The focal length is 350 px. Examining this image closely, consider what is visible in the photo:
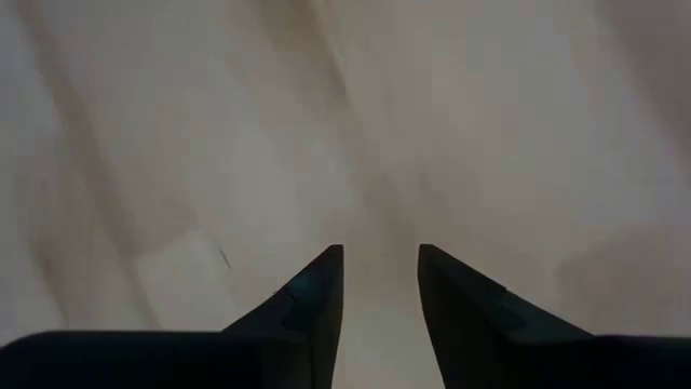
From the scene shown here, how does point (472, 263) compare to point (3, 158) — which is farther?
point (3, 158)

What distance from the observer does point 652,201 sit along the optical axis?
0.146 m

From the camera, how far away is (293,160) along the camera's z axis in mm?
168

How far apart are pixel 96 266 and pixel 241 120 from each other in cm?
10.8

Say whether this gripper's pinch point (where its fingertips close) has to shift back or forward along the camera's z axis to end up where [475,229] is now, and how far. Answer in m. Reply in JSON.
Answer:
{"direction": "forward", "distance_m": 0.047}

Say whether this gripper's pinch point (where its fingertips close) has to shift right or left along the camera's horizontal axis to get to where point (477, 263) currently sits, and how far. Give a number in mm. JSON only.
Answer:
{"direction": "right", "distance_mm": 46}

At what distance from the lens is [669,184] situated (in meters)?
0.145

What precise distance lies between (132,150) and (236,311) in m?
0.098

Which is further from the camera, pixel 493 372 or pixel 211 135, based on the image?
pixel 211 135

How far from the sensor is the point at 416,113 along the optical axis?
160 mm

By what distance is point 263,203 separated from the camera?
0.169 m

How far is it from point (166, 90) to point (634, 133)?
21.7cm

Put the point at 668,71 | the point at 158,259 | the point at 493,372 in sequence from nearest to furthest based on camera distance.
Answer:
the point at 493,372
the point at 668,71
the point at 158,259

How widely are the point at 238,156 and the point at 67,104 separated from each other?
101 mm

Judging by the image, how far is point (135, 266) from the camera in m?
0.178

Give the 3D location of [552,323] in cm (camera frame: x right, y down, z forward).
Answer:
(3.5, 2.2, 6.0)

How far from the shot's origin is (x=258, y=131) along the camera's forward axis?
6.70 inches

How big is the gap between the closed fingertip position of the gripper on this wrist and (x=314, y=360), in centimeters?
5.2

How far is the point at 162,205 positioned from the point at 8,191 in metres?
0.092

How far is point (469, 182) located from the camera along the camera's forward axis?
15.6 cm

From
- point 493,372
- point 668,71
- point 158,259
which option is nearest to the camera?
point 493,372

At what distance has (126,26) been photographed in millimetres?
181

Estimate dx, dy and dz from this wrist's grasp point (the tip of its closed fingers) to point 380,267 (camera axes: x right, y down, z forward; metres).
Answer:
(0.003, 0.014, 0.052)

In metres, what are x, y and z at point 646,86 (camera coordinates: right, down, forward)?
(0.125, -0.046, 0.147)

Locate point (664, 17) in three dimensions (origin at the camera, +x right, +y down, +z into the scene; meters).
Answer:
(0.131, -0.075, 0.146)

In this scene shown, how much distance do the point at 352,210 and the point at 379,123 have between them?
4.2 centimetres

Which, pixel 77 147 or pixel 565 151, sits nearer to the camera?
pixel 565 151
